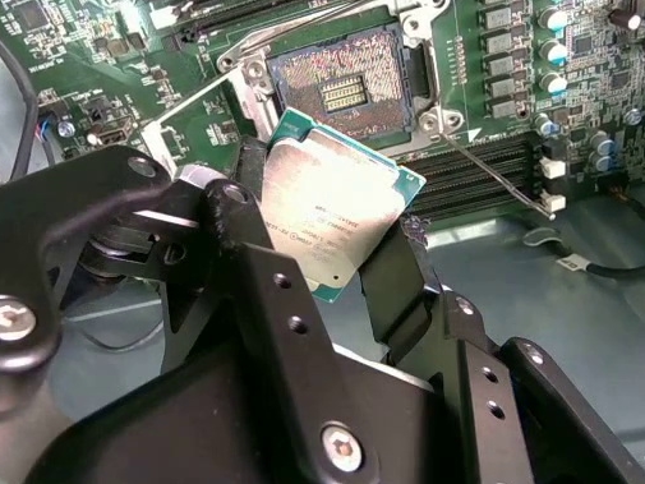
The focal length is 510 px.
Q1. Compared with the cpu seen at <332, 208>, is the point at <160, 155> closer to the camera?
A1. no

